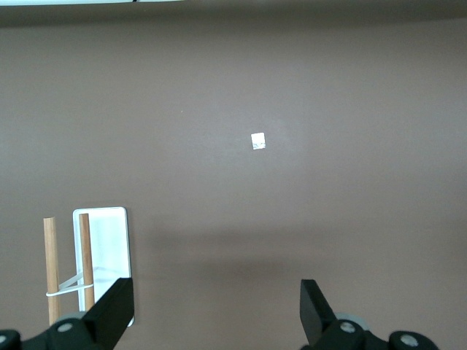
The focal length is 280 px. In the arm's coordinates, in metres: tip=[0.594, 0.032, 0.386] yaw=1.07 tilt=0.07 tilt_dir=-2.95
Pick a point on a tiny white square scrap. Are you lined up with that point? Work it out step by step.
Tiny white square scrap: at (258, 141)
Where the gripper would land: (239, 202)
Error right in the image ≈ 0.039 m
Error up in the image ≈ 0.117 m
Image right, in the arm's axes = (cos(yaw), sin(yaw)) = (cos(1.07), sin(1.07)) = (0.480, 0.877)
Image up, in the arm's axes = (-sin(yaw), cos(yaw)) = (-0.877, 0.480)
Move = error right * image right + error up * image up = 0.039 * (0.480, 0.877) + 0.117 * (-0.877, 0.480) = (-0.084, 0.090) m
New position = tip + move = (0.594, 0.032) + (-0.084, 0.090) = (0.510, 0.122) m
Distance to move = sqrt((-0.084)^2 + 0.090^2) = 0.123 m
Lined up (within 0.02 m)? 0.123 >= 0.02, so no
